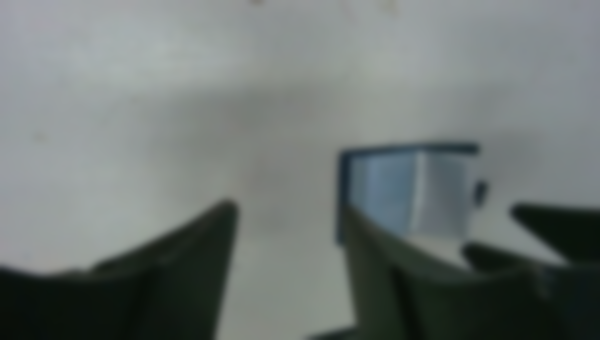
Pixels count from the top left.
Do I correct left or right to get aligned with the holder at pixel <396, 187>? Right
